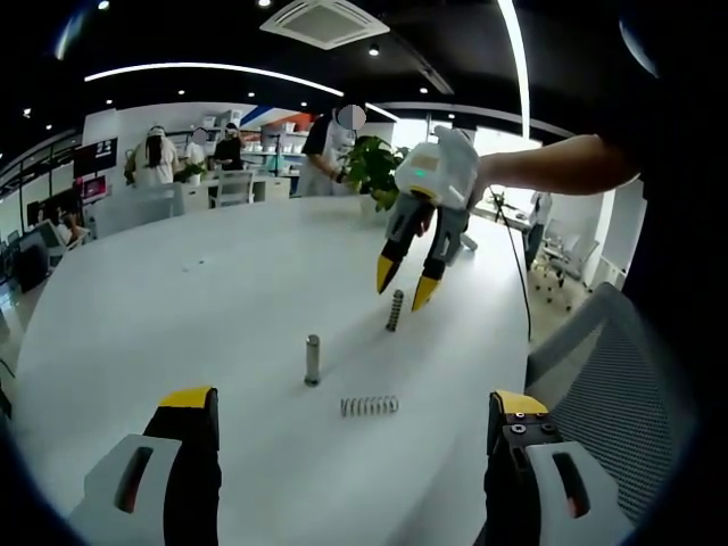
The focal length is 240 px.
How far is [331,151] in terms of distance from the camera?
1355mm

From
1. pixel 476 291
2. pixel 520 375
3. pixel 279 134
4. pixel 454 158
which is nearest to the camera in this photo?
pixel 454 158

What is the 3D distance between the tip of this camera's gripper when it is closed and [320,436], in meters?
0.10

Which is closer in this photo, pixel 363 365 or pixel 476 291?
pixel 363 365

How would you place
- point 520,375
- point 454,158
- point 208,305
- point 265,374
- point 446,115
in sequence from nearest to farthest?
1. point 454,158
2. point 265,374
3. point 520,375
4. point 208,305
5. point 446,115

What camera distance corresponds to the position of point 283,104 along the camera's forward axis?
3870 mm

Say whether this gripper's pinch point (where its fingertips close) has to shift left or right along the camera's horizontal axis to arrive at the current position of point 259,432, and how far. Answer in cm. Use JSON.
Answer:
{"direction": "left", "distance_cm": 8.7}

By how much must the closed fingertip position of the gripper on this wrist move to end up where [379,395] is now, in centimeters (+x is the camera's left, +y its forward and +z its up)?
(-1.6, 10.2, -5.2)

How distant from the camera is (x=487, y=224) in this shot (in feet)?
4.41

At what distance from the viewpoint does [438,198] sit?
0.21 meters

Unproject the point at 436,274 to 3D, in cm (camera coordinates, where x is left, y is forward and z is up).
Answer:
(-8.7, 26.4, 0.8)

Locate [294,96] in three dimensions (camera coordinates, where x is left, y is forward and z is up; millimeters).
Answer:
(1394, 3877, 3969)

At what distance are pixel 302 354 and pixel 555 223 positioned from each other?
4.95 meters

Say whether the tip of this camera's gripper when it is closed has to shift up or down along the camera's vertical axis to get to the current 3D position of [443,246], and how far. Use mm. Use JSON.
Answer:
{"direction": "up", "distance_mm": 99}

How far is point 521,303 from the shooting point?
43.1 centimetres

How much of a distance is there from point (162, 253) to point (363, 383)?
0.56 meters

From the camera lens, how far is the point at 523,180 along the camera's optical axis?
9.63 inches

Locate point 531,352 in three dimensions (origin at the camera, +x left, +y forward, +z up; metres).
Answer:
(-0.266, 0.291, -0.108)

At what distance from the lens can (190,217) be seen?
0.76 meters

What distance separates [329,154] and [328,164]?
0.266 feet

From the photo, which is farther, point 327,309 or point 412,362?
point 327,309

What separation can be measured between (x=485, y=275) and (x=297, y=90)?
5476 millimetres

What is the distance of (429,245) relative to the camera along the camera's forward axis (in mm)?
705

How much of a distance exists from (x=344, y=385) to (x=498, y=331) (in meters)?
0.26

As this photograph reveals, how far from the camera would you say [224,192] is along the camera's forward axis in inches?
88.37

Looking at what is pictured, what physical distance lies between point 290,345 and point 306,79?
5.20m

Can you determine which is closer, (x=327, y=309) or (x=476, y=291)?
(x=327, y=309)
